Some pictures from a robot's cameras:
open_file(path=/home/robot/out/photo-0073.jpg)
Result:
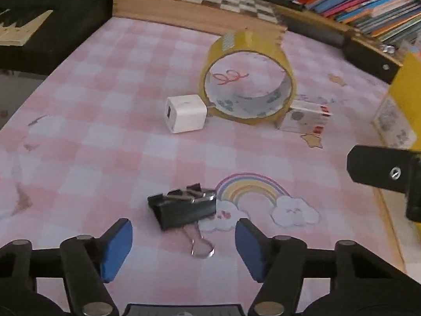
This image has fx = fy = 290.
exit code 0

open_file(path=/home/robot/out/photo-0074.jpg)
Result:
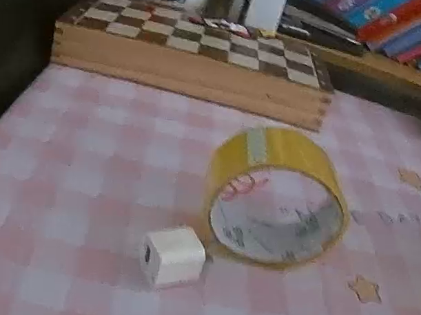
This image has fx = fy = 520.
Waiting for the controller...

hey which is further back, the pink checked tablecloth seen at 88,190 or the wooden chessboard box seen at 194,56 the wooden chessboard box
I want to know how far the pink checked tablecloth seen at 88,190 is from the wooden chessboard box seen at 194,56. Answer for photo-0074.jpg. 19.8 cm
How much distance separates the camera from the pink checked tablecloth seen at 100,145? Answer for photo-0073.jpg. 23.7 cm
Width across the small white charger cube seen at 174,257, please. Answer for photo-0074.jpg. 3.7 cm
